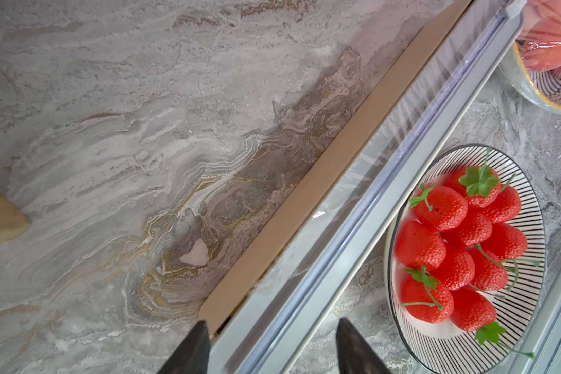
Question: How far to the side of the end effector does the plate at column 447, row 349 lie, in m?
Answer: 0.171 meters to the right.

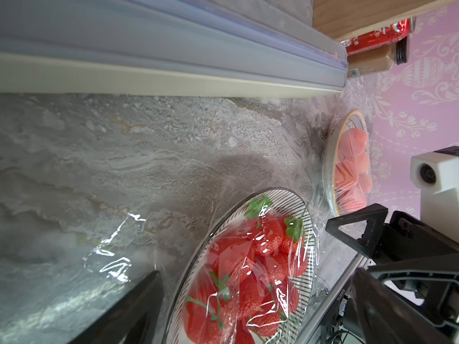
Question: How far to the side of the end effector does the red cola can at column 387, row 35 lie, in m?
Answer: 0.194 meters to the right.

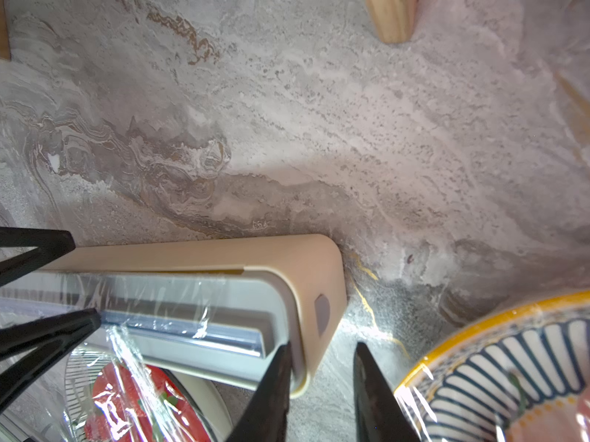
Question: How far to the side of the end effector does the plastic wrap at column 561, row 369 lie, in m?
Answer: 0.103 meters to the right.

